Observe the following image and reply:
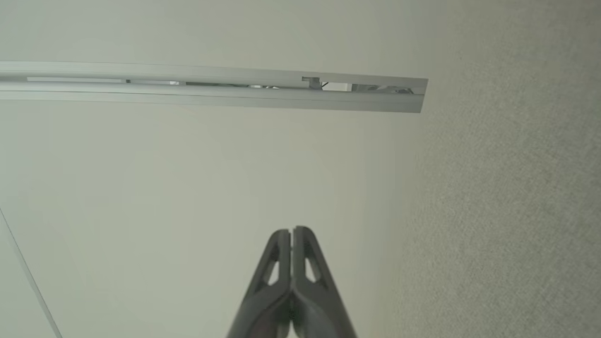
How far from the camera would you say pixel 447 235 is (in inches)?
12.14

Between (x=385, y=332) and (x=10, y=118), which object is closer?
(x=385, y=332)

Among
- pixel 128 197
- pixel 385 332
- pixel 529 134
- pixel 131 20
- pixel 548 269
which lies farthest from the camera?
pixel 128 197

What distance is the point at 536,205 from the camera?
0.673ft

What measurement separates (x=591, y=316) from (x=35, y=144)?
101.8cm

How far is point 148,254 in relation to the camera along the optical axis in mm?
939

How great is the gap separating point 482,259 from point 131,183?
81.3cm

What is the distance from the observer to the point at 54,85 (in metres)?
0.762

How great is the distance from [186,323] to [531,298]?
107.2 cm

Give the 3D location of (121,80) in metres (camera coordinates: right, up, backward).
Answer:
(-0.389, 0.192, -0.761)

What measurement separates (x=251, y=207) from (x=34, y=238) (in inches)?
24.63

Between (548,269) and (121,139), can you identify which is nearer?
(548,269)

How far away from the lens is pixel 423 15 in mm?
689

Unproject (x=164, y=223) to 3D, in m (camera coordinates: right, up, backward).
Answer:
(-0.360, -0.142, -0.896)

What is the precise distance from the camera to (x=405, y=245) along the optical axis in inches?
16.65

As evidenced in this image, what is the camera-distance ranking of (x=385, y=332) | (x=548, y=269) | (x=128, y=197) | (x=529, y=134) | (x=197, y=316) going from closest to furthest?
(x=548, y=269) → (x=529, y=134) → (x=385, y=332) → (x=128, y=197) → (x=197, y=316)

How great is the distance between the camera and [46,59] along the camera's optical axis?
73.9cm

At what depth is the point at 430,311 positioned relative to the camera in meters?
0.324

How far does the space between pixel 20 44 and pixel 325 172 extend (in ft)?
2.321

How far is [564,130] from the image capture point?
0.627 ft

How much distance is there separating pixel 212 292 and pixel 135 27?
0.710 metres

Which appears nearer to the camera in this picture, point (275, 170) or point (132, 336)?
point (275, 170)

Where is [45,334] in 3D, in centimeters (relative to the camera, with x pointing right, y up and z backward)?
(-86.1, -55.6, -107.7)
